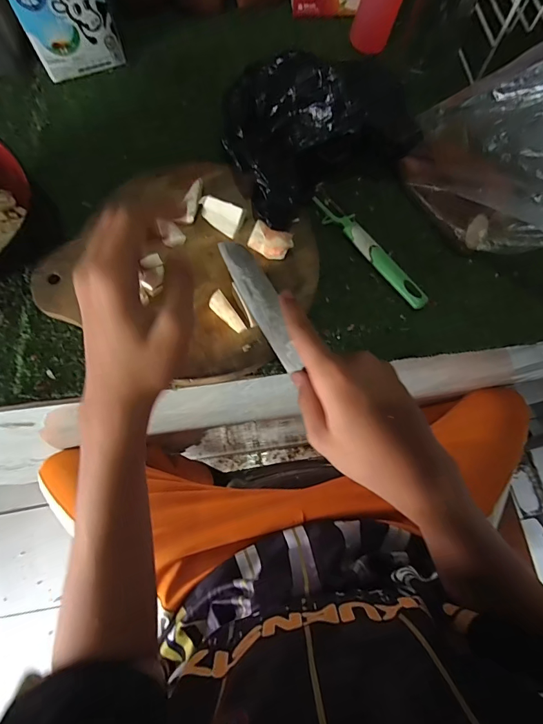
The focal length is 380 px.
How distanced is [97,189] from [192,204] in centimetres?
13.4

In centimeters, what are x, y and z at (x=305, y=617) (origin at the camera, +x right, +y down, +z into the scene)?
(2.6, 19.3, 28.9)

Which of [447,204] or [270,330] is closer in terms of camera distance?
[270,330]

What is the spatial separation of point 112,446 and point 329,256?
278 millimetres

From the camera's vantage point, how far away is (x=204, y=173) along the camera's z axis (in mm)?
410

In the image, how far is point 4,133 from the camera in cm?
45.9

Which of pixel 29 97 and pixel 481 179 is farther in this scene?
pixel 29 97

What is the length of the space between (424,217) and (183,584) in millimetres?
516

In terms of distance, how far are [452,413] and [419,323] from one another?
1.040 feet

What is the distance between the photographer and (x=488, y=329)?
37.7 centimetres

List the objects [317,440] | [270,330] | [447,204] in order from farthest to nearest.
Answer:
[447,204] → [270,330] → [317,440]

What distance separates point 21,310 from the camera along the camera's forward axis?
376 mm

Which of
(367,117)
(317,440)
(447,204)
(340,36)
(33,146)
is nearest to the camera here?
(317,440)

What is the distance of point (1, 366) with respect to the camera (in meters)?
0.358

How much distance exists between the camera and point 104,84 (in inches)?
18.72

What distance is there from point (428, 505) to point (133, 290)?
0.222 m

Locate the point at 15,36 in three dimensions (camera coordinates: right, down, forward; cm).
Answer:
(-30.3, -38.5, 45.3)

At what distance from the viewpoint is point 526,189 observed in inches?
12.13

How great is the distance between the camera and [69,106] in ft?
1.529

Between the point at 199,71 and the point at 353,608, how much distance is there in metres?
0.594

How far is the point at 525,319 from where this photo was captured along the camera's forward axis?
0.384 m

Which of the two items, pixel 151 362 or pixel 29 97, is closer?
pixel 151 362

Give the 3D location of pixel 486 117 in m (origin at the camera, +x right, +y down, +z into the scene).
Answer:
(0.184, -0.209, 0.327)
